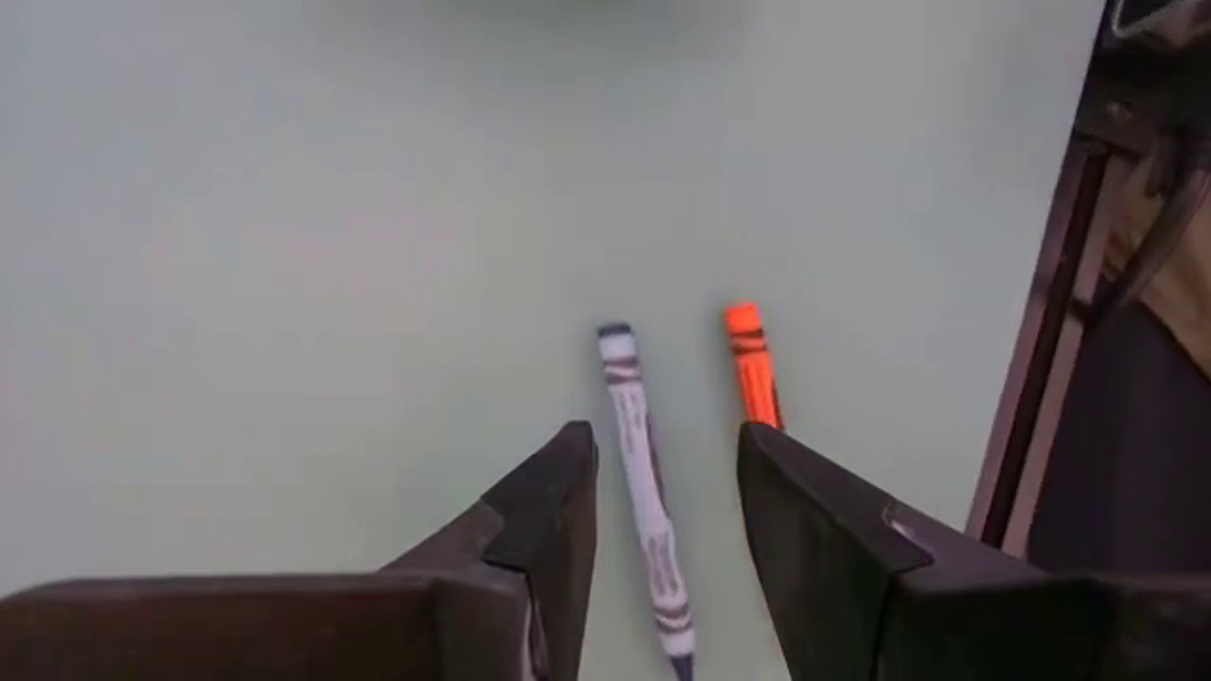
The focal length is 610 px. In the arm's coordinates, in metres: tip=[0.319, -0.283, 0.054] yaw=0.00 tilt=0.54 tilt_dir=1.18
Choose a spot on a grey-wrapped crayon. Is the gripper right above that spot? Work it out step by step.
Grey-wrapped crayon: at (642, 504)
Going straight down, the gripper lands at: (604, 448)
Error right in the image ≈ 0.010 m
Error up in the image ≈ -0.014 m
Image right, in the arm's axes = (cos(yaw), sin(yaw)) = (cos(0.00), sin(0.00)) = (1.000, 0.000)
Image up, in the arm's axes = (-sin(yaw), cos(yaw)) = (0.000, 1.000)
Move = error right × image right + error up × image up = 0.010 × (1.000, 0.000) + (-0.014) × (0.000, 1.000) = (0.010, -0.014) m
New position = tip + move = (0.319, -0.283) + (0.010, -0.014) = (0.329, -0.297) m
Distance to move = √(0.010² + (-0.014)²) = 0.017 m
Lined up (within 0.02 m)? 0.017 < 0.02, so yes
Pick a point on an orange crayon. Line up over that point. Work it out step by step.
Orange crayon: at (754, 366)
Going straight down, the gripper lands at: (604, 448)
Error right in the image ≈ 0.036 m
Error up in the image ≈ 0.021 m
Image right, in the arm's axes = (cos(yaw), sin(yaw)) = (cos(0.00), sin(0.00)) = (1.000, 0.000)
Image up, in the arm's axes = (-sin(yaw), cos(yaw)) = (0.000, 1.000)
Move = error right × image right + error up × image up = 0.036 × (1.000, 0.000) + 0.021 × (0.000, 1.000) = (0.036, 0.021) m
New position = tip + move = (0.319, -0.283) + (0.036, 0.021) = (0.355, -0.262) m
Distance to move = √(0.036² + 0.021²) = 0.042 m
Lined up already (within 0.02 m)? 0.042 ≥ 0.02, so no
